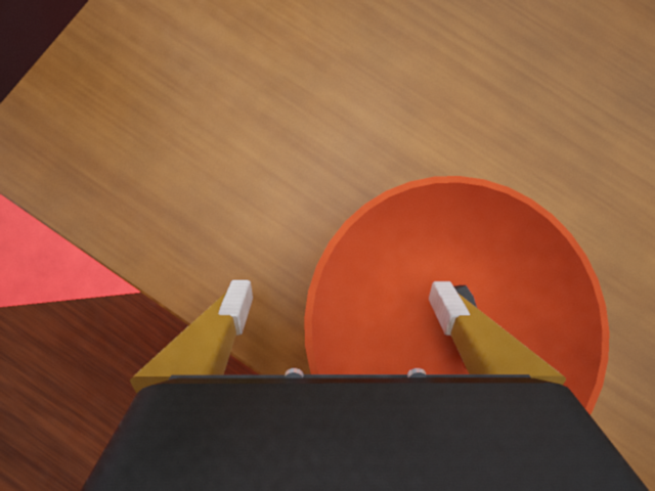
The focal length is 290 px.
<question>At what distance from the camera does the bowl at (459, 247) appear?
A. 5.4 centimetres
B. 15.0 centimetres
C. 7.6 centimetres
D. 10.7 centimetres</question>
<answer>B.</answer>
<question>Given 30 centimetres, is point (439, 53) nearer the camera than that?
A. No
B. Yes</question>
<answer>B.</answer>
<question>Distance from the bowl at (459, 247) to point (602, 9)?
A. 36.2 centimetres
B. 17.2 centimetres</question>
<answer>B.</answer>
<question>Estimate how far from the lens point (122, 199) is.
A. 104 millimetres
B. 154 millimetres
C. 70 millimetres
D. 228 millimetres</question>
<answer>B.</answer>
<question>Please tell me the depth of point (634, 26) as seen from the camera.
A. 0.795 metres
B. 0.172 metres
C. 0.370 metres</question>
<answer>B.</answer>
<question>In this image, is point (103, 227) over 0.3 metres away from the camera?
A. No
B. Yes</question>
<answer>A.</answer>
